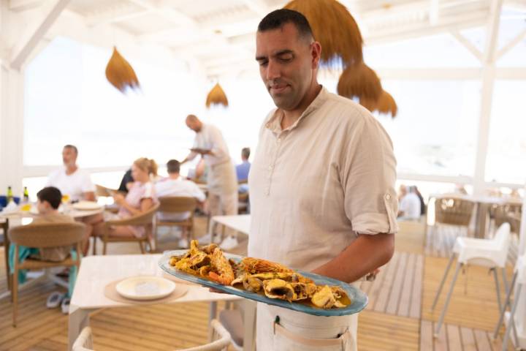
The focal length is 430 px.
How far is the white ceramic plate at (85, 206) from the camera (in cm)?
434.8
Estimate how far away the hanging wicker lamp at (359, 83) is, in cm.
306.6
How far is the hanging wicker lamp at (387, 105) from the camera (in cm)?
521.5
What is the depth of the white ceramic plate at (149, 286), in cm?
185.7
